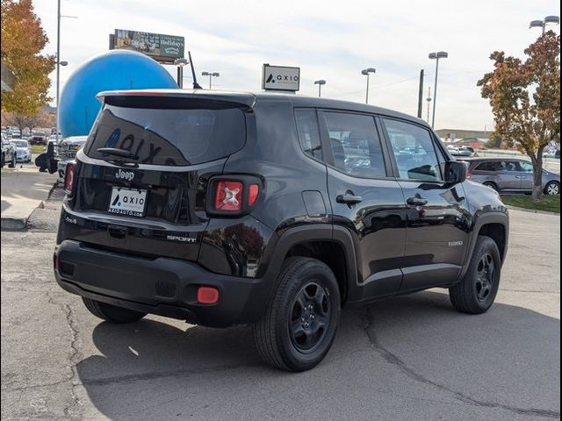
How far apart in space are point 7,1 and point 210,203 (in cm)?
253

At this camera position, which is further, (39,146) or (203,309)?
(39,146)

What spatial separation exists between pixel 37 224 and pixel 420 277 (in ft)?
23.5

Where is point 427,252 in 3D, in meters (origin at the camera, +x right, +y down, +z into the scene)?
(1.23, 0.35, 5.56)

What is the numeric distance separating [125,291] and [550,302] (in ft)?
16.2

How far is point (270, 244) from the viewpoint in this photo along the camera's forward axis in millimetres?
4074

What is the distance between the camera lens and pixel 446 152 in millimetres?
6066

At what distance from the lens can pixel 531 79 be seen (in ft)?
77.4

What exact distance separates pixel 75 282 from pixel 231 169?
1297 millimetres

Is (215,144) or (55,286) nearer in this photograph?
(215,144)

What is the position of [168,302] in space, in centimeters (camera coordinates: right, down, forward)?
(-67, 55, 396)

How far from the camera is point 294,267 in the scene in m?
4.33

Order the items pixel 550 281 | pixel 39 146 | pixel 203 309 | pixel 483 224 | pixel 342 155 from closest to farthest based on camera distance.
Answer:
1. pixel 203 309
2. pixel 342 155
3. pixel 483 224
4. pixel 550 281
5. pixel 39 146

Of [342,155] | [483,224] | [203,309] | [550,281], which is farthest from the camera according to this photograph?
[550,281]

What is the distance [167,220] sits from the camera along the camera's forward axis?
4.04 metres

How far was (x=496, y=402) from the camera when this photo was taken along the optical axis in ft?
13.7

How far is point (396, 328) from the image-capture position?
5.79 metres

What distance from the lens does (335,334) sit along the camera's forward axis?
4703 mm

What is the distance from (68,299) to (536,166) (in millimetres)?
21307

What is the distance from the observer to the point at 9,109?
1447mm

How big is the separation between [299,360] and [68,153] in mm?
14299

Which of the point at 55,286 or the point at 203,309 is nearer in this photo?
the point at 203,309

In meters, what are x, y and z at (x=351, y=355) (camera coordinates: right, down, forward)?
(0.53, 1.08, 4.92)
